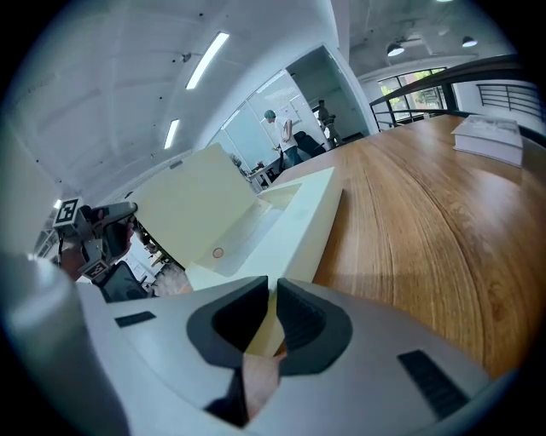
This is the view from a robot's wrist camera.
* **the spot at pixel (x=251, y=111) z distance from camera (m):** 2.48
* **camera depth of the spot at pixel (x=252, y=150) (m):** 3.15
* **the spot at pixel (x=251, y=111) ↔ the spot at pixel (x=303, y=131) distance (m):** 1.35
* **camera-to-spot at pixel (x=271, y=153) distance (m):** 2.99
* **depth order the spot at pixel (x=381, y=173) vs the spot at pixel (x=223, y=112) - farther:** spot at pixel (x=223, y=112)
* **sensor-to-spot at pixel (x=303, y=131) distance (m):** 2.30
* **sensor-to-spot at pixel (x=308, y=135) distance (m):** 2.31
